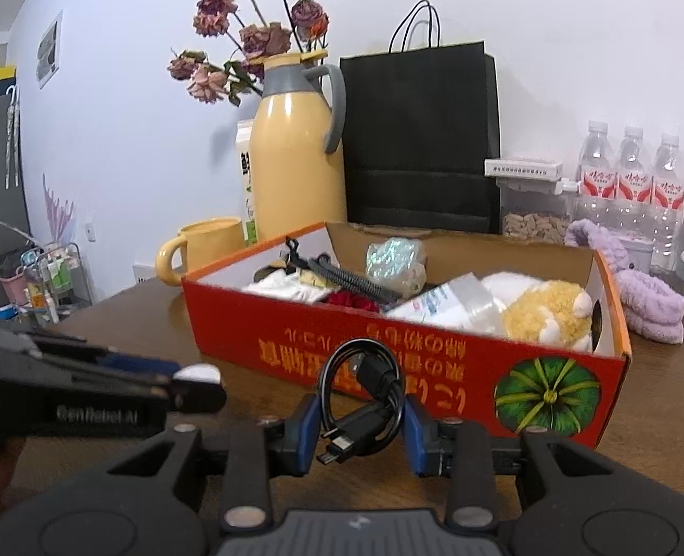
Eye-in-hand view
Please estimate how far the surface at x=555, y=471 lies from the surface at x=477, y=36.
The surface at x=555, y=471 and the surface at x=477, y=36 are 70.5 cm apart.
What's the z-distance of the surface at x=317, y=249 from the camera?
From the lens, the surface at x=317, y=249 is about 47.9 cm away.
Depth to the surface at x=555, y=471, please.
From where the picture was taken, the surface at x=555, y=471 is about 6.2 cm away.
